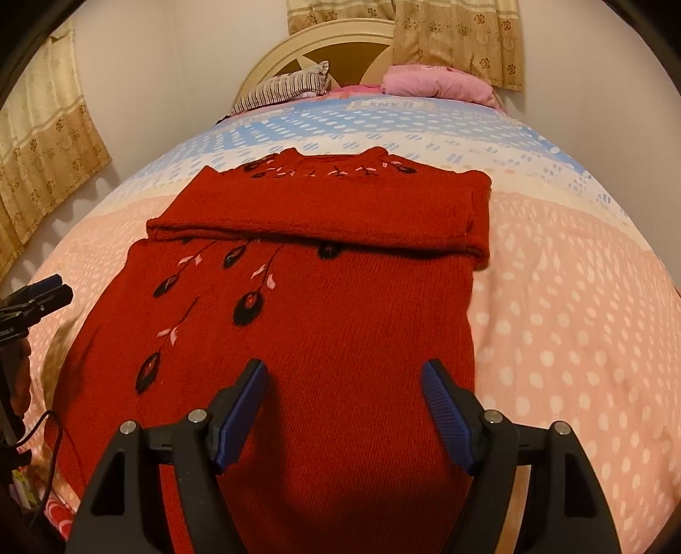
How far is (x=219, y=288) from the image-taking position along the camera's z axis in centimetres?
18.4

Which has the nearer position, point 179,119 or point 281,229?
point 281,229

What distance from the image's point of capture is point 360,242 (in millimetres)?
195

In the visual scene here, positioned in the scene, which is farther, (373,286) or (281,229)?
(281,229)

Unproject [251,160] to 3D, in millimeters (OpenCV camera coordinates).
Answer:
(-169, -247, 425)

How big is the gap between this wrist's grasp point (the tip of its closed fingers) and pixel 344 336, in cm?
1.9

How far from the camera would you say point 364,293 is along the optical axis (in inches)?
6.43

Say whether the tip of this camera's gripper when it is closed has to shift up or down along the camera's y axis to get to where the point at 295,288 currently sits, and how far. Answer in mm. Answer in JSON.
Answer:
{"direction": "up", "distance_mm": 40}

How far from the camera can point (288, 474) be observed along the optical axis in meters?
0.097

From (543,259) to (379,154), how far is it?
26.8cm

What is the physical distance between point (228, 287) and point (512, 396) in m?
0.197

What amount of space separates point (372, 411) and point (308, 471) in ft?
0.135

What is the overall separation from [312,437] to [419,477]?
52 mm

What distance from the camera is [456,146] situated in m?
0.376

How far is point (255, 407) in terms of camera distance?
96 millimetres

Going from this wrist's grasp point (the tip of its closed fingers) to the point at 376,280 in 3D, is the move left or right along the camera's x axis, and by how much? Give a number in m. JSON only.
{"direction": "right", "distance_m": 0.021}

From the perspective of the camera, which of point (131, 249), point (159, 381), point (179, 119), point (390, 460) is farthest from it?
point (179, 119)

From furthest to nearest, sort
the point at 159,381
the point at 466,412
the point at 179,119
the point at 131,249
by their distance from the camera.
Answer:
the point at 179,119
the point at 131,249
the point at 159,381
the point at 466,412

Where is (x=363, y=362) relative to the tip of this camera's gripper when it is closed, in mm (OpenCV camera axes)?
(9, -2, 1)

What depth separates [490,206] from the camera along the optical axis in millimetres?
241

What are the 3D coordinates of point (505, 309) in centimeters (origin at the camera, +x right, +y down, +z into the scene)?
(10.1, 1.0, 14.1)

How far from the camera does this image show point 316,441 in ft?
0.349

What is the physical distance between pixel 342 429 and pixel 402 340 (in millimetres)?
55

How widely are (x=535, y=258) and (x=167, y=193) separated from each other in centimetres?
59.4

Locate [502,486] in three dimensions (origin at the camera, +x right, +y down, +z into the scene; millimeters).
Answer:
(39, 47, 42)

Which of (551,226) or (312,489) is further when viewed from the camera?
(551,226)

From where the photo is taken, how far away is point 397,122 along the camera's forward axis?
1.728ft
